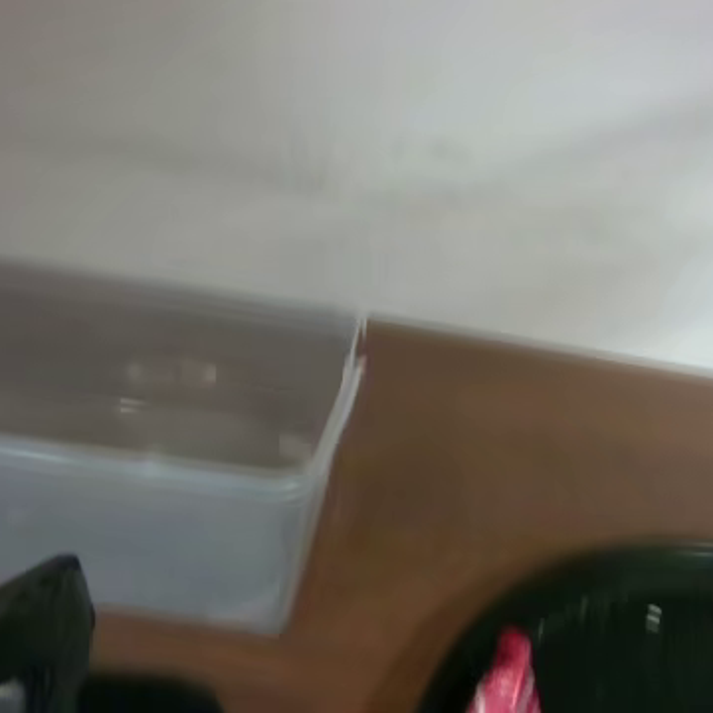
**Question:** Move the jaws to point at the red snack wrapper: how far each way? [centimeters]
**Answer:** That's 3 centimetres right and 14 centimetres down.

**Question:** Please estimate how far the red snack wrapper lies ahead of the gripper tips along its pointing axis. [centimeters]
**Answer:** 9 centimetres along the approach axis.

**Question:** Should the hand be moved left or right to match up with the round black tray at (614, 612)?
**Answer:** Going by the photo, right.

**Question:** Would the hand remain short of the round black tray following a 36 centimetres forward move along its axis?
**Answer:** nope

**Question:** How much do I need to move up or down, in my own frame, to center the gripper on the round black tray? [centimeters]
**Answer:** Offset is 19 centimetres down.

